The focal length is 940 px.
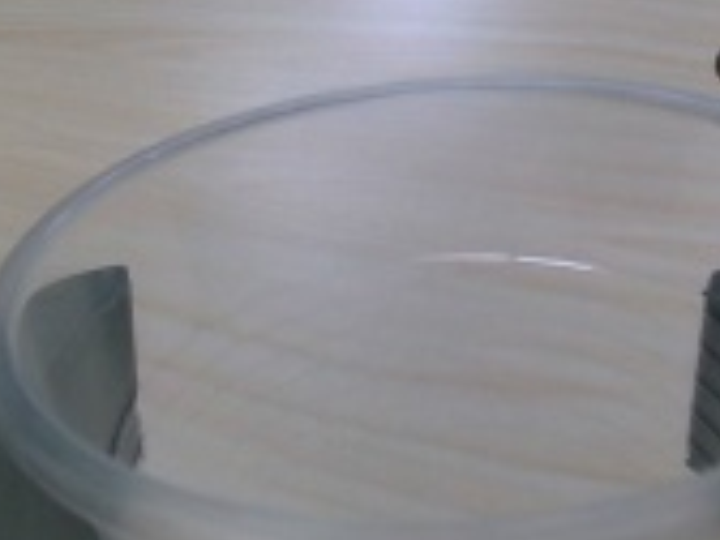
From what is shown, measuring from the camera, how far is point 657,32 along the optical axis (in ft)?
0.971

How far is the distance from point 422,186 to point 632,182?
0.095 ft

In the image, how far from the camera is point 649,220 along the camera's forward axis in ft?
0.393

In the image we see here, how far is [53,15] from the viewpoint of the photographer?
36.2 centimetres

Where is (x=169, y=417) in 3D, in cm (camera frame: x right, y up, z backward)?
(-2.4, -1.9, -11.6)

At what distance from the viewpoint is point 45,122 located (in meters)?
0.295

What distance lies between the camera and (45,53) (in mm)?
335

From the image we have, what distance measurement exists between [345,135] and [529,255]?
3.3 centimetres

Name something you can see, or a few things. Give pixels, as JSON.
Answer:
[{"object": "single cup", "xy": [465, 473]}]

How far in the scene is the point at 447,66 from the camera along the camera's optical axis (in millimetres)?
293

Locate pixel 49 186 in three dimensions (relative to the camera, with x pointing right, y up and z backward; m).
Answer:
(-0.089, 0.024, -0.265)

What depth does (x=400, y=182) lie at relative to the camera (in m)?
0.132

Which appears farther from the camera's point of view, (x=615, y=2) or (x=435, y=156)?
(x=615, y=2)

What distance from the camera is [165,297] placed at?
0.110 meters

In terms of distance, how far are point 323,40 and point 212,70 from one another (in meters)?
0.039

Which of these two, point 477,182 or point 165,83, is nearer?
point 477,182

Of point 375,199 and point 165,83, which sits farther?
point 165,83

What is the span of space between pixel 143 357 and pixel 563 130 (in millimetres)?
63
